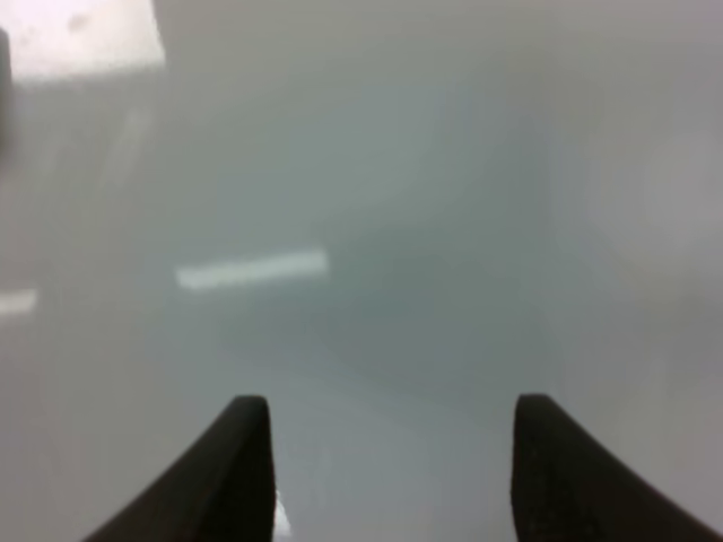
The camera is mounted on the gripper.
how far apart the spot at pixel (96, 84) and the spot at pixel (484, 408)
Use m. About 0.624 m
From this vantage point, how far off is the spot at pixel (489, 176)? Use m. About 0.846 m
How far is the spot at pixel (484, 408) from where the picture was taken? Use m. About 0.886 m
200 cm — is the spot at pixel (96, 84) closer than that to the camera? Yes
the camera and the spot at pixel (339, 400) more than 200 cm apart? No
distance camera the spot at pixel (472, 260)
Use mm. About 859 mm
